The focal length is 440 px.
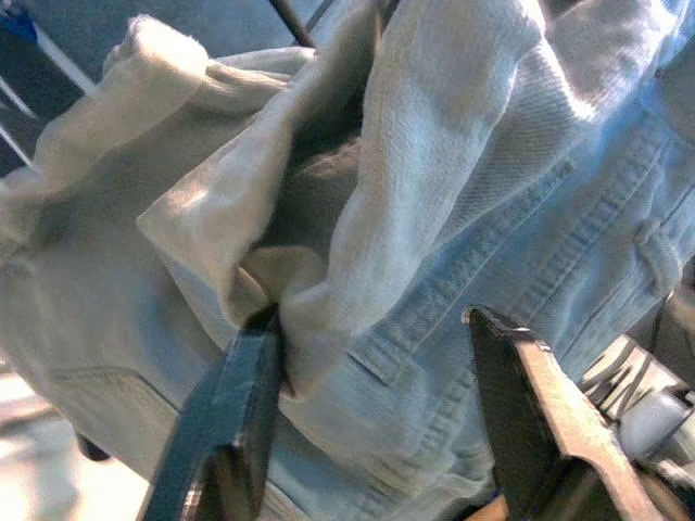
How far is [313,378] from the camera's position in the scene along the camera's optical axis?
96 mm

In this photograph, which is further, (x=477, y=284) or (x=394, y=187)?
(x=477, y=284)

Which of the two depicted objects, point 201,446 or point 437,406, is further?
point 437,406

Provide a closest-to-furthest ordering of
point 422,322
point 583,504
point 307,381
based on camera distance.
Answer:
point 583,504, point 307,381, point 422,322

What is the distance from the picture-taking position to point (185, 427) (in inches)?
2.64

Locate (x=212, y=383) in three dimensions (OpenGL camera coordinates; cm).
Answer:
(-2.3, -2.1, -7.4)

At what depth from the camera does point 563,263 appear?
0.513 feet

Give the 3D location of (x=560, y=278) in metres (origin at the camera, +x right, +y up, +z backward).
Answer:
(0.074, -0.007, -0.154)

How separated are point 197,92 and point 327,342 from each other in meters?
0.085

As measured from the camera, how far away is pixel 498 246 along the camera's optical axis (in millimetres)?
140

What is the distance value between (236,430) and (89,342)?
0.364ft

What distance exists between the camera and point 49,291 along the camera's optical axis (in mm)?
152

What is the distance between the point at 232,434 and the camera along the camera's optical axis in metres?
0.065

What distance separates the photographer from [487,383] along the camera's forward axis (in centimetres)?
9.3

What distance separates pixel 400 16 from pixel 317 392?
0.284 feet

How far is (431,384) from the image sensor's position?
13.7 centimetres

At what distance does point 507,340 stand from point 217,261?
2.44 inches

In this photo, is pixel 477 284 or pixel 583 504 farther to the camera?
pixel 477 284

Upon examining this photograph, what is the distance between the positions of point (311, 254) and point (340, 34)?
1.81 inches

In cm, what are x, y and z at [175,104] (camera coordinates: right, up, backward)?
(-5.1, 4.5, -12.7)

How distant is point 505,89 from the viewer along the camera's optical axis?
0.085m

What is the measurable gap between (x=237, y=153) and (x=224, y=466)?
0.064 meters

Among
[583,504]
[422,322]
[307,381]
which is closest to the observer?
[583,504]
